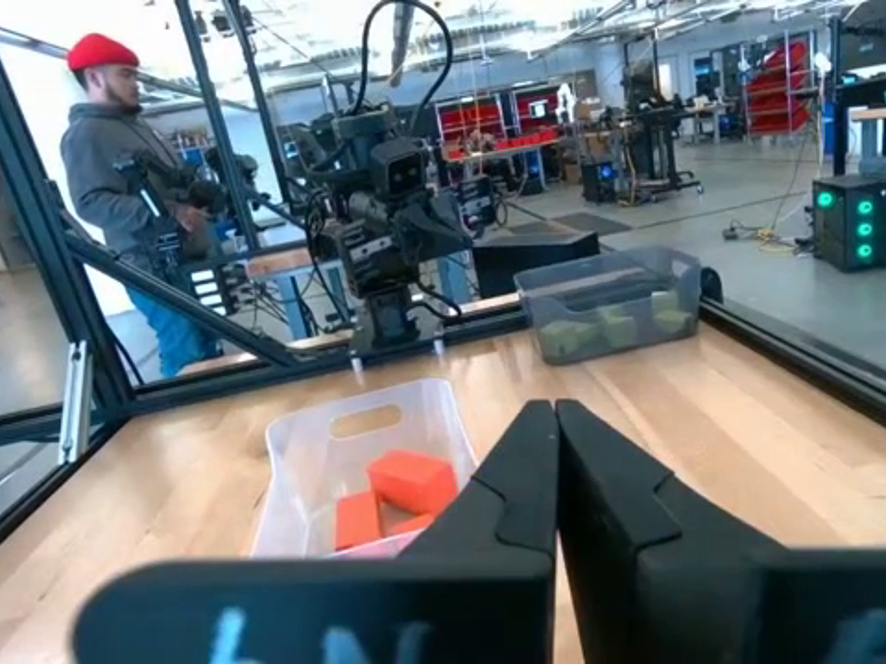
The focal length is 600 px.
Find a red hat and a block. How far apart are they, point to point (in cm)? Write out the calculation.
Red hat: pixel (100, 52), depth ≈ 192.6 cm
Block: pixel (412, 478), depth ≈ 43.6 cm
Offset across the image ≈ 161.1 cm
Depth offset = 192.6 - 43.6 = 149.0 cm
Distance = √(offset across the image² + depth offset²) = √(161.1² + 149.0²) = 219.4 cm
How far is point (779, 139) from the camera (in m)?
5.167
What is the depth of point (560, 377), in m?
0.625
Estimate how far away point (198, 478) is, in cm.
56.3
